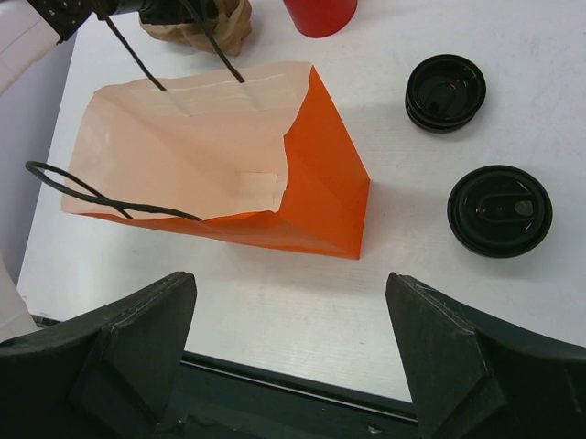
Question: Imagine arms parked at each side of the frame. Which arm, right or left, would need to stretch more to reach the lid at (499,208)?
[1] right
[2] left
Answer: [2] left

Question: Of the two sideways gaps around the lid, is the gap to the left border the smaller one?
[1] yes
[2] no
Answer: [2] no

